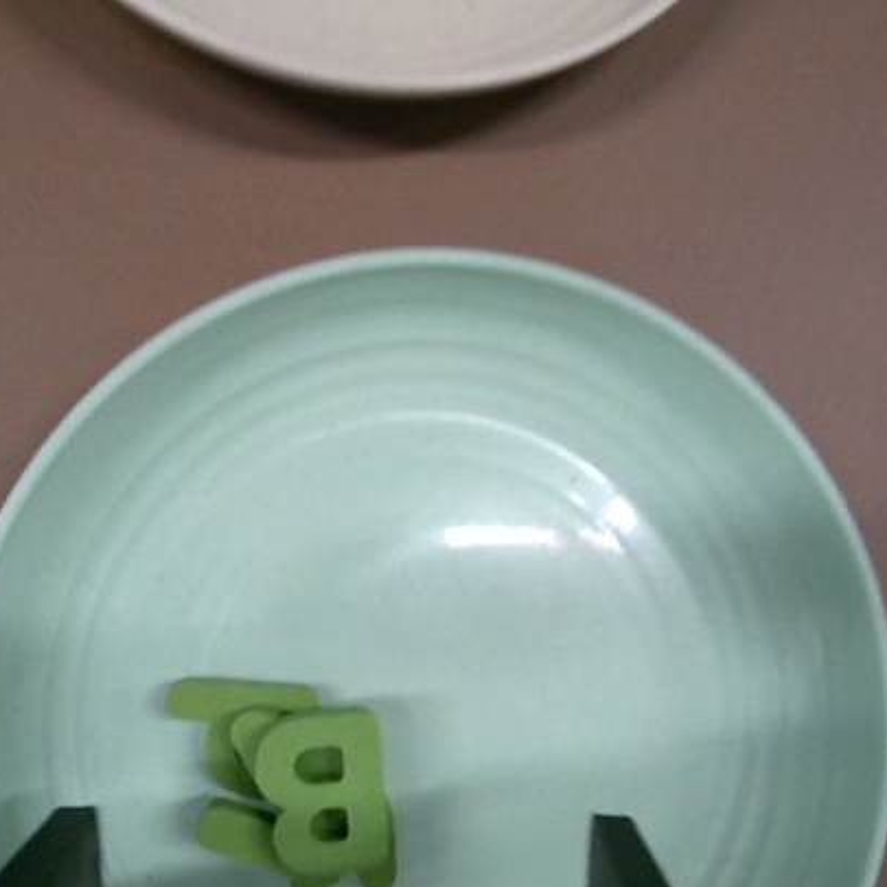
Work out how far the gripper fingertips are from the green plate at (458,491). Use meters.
Around 0.082 m to the green plate at (458,491).

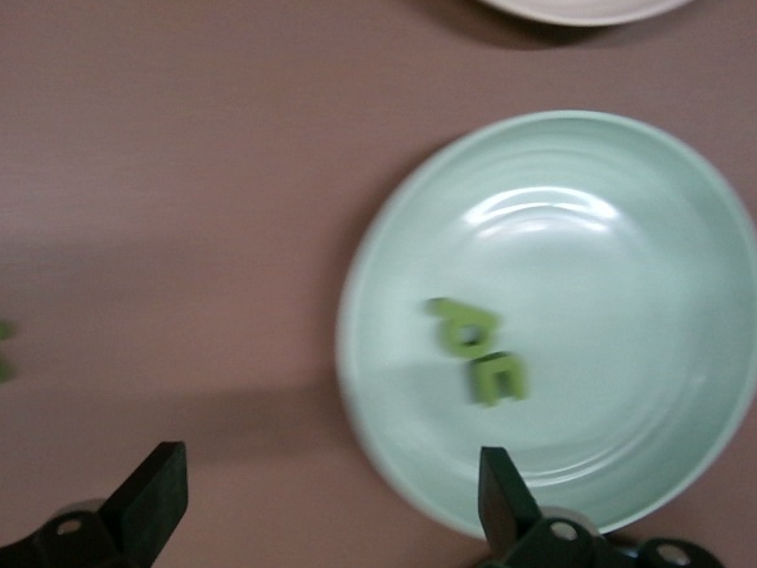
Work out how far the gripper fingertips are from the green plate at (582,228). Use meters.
Around 0.162 m to the green plate at (582,228).

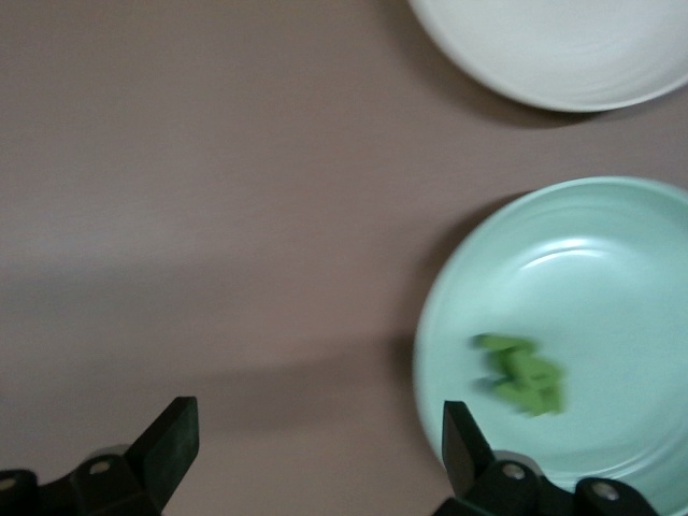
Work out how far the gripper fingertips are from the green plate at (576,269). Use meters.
Around 0.173 m to the green plate at (576,269).

